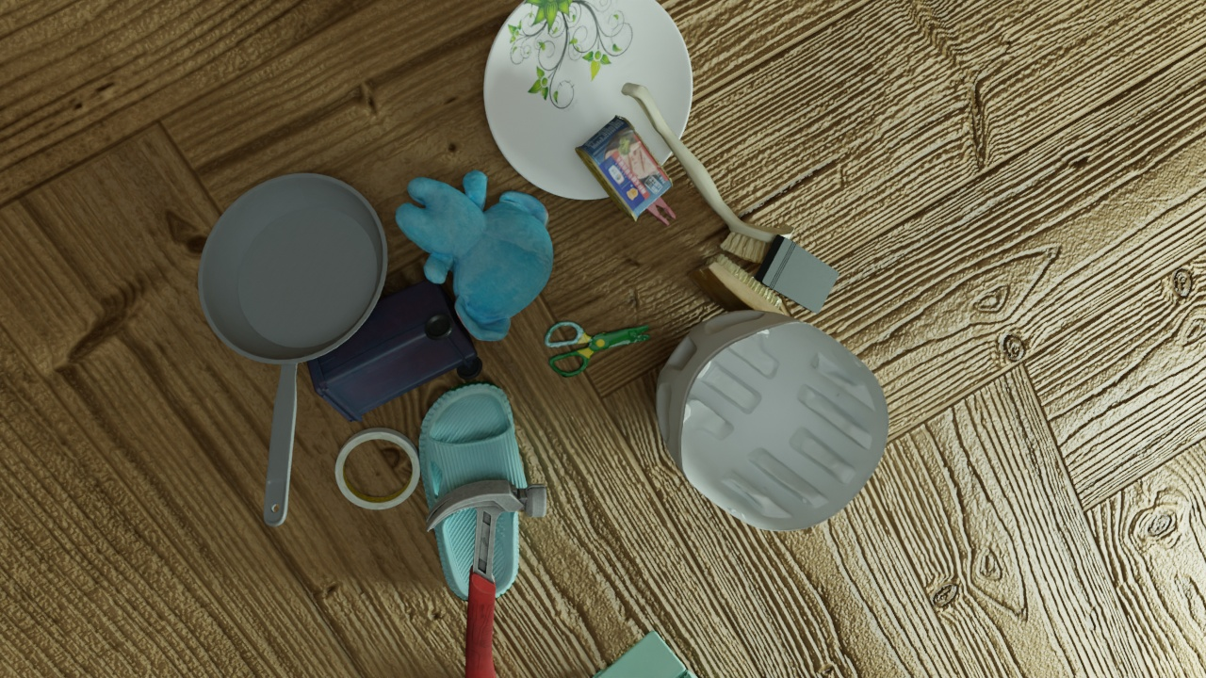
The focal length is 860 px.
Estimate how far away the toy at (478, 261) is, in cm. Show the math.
Edge pixels: (478, 170), (479, 340)
Physical span parallel to the image plane ≈ 18.0 cm
Span in pixels = sqrt((479 - 478)^2 + (340 - 170)^2) = 170 px
Distance = focal length * physical span / span in pixels = 860 * 18.0 / 170 = 91.1 cm
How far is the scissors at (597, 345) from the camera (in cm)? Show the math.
Edge pixels: (544, 337), (650, 337)
Physical span parallel to the image plane ≈ 12.4 cm
Span in pixels = 650 - 544 = 106 px
Distance = focal length * physical span / span in pixels = 860 * 12.4 / 106 = 100.6 cm
